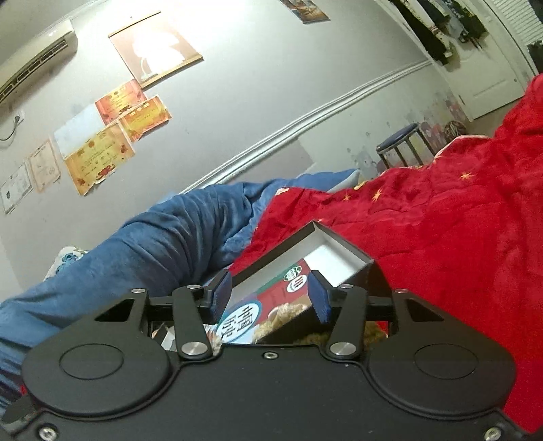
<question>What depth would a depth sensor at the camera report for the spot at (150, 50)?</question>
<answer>Somewhere near 124.2 cm.</answer>
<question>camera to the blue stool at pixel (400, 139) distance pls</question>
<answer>That's 118.3 cm.</answer>
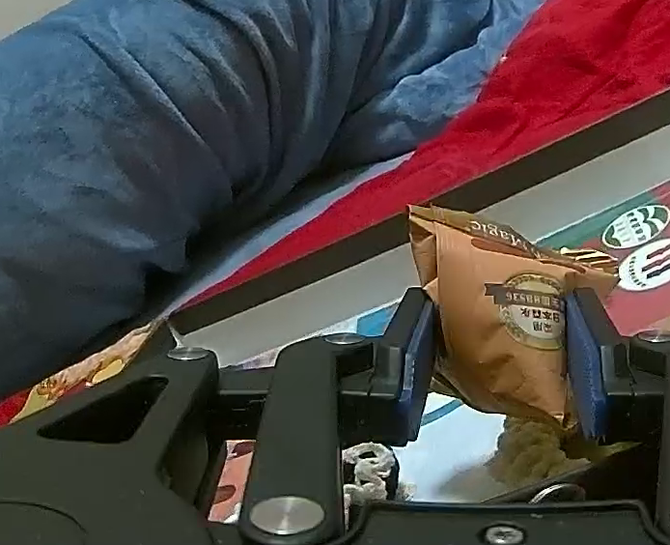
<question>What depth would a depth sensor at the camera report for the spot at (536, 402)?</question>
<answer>Somewhere near 12.7 cm.</answer>
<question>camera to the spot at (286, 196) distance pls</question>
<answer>That's 78.1 cm.</answer>
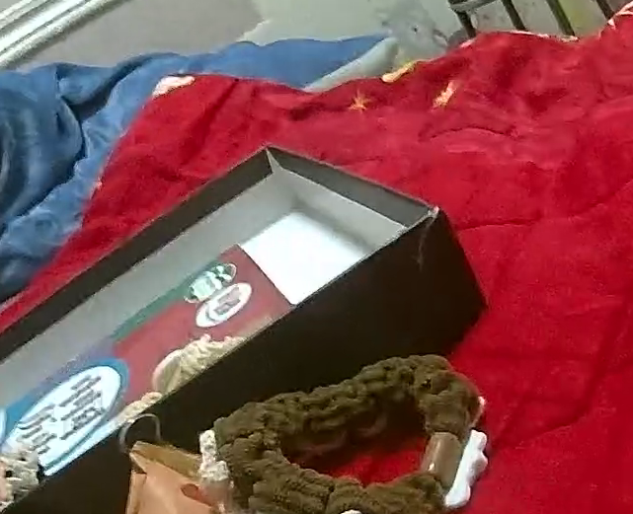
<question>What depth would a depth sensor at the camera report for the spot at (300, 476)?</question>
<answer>Somewhere near 14.4 cm.</answer>
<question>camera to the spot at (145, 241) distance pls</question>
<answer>That's 40.9 cm.</answer>
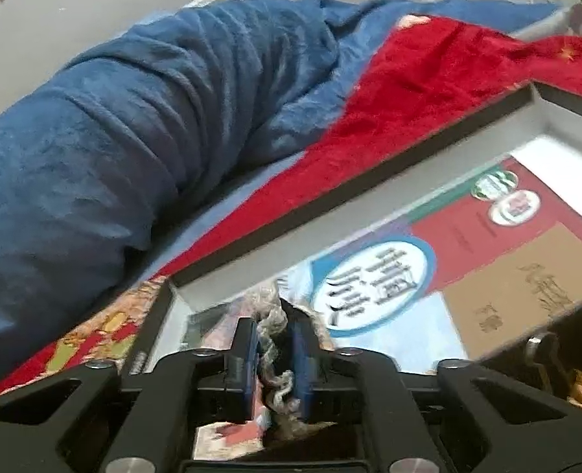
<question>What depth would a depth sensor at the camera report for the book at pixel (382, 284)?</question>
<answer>Somewhere near 27.6 cm.</answer>
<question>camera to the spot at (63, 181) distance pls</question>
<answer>That's 52.6 cm.</answer>
